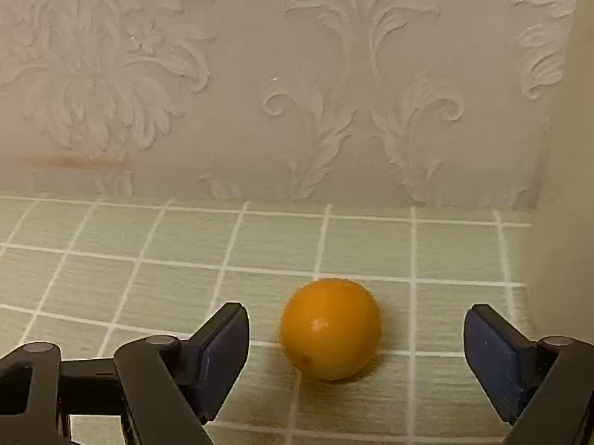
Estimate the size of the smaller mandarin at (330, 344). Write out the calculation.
Real size ≈ 3.3 cm
Edges: (330, 278), (330, 383)
Size in the image = 383 - 278 = 105 px
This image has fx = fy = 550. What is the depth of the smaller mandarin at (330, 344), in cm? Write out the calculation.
Depth = focal length · real size / size in the image = 550 · 3.3 / 105 = 17.3 cm
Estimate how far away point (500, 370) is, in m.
0.10
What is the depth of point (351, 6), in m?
0.22
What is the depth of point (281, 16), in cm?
22.1
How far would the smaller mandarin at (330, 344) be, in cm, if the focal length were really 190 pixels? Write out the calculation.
Depth = focal length · real size / size in the image = 190 · 3.3 / 105 = 6.0 cm
